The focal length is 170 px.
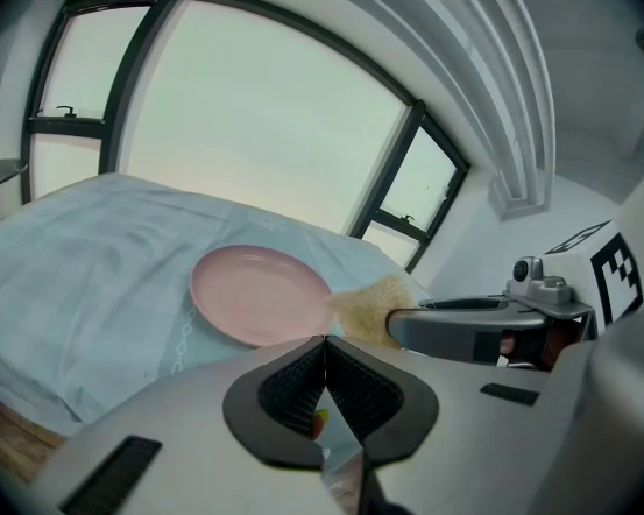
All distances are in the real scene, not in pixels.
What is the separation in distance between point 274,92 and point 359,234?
1069 millimetres

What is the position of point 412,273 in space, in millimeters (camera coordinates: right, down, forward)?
(970, 176, 1750)

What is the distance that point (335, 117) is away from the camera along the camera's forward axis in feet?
2.88

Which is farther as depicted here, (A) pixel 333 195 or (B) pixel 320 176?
(A) pixel 333 195

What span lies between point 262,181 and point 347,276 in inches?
31.62

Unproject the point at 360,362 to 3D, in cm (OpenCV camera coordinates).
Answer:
(1.8, 4.9, 7.4)

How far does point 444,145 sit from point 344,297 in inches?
66.99

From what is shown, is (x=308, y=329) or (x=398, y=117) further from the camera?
(x=398, y=117)

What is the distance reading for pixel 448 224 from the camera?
1486mm

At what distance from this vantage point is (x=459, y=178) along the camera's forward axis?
137.1 centimetres

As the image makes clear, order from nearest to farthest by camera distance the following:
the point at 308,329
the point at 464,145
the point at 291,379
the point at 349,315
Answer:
the point at 291,379, the point at 349,315, the point at 308,329, the point at 464,145

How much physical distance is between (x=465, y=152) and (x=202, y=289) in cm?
201.6

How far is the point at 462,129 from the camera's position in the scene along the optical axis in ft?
2.96

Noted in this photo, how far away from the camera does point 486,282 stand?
3.937ft

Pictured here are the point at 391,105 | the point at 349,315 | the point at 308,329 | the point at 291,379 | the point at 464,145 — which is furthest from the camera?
the point at 464,145

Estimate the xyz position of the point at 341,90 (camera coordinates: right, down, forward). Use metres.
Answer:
(0.117, -1.005, 0.794)

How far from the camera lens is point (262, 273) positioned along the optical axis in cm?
35.7

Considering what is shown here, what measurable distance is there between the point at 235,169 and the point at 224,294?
890 millimetres

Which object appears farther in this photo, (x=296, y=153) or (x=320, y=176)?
(x=320, y=176)

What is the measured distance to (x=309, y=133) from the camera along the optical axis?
35.14 inches

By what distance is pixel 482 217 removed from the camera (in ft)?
4.02

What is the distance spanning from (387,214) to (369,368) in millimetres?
1409

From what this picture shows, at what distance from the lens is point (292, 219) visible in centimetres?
78.8
